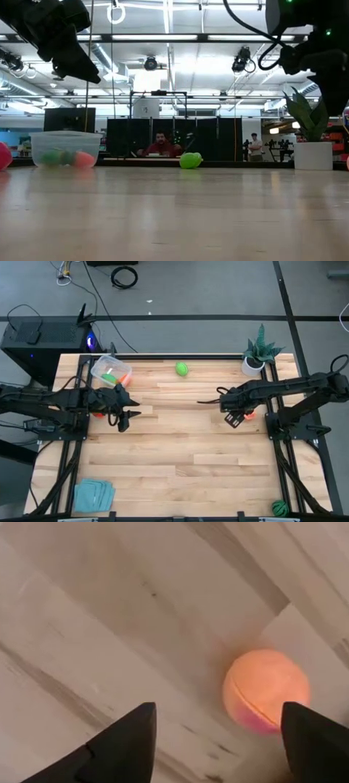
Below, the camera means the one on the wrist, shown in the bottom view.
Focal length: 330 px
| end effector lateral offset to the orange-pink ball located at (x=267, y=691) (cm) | 3.0 right |
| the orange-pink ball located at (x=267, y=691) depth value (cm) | 18.4 |
